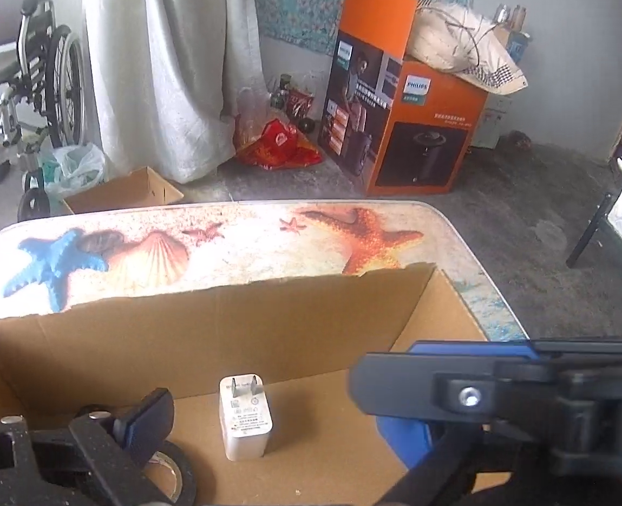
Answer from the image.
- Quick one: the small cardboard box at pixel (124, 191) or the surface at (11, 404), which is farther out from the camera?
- The small cardboard box at pixel (124, 191)
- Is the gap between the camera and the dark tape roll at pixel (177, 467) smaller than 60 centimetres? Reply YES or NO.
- YES
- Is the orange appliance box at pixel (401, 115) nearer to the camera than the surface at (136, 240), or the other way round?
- The surface at (136, 240)
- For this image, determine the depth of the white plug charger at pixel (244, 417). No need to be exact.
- About 24 centimetres
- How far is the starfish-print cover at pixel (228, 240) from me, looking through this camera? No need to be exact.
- About 44 centimetres
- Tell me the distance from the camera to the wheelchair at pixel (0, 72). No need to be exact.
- About 78 centimetres
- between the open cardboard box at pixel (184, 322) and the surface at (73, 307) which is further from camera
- The open cardboard box at pixel (184, 322)
